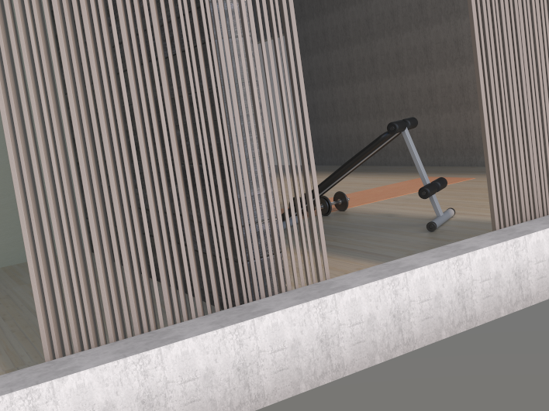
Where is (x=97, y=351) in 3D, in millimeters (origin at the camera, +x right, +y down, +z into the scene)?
(-566, 465, 2218)

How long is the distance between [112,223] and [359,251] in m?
2.25

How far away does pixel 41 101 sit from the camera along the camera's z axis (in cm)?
215

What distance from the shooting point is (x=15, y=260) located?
5.51m

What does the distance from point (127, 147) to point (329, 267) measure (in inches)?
75.5

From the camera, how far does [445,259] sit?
2741mm

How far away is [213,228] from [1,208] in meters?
3.55

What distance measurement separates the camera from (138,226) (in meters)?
2.33

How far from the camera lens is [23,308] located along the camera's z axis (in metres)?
4.02

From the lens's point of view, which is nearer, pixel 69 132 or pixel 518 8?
pixel 69 132

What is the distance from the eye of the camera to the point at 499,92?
10.4 feet

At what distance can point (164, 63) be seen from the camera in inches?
92.2

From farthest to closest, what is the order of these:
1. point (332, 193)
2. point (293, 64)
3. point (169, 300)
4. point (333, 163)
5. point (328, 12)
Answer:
point (333, 163), point (328, 12), point (332, 193), point (293, 64), point (169, 300)

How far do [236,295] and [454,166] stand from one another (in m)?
5.80

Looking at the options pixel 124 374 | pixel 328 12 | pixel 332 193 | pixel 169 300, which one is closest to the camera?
pixel 124 374

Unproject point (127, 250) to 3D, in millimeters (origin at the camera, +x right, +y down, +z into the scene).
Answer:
(-497, 152, 2334)

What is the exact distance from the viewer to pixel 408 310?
2.66m

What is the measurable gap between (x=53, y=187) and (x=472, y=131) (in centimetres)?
609

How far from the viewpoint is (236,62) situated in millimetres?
2471

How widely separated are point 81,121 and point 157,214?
0.41 m

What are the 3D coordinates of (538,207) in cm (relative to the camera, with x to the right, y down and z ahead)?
(127, 1, 331)

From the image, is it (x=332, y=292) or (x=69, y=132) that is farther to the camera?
(x=332, y=292)

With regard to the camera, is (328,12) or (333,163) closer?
(328,12)
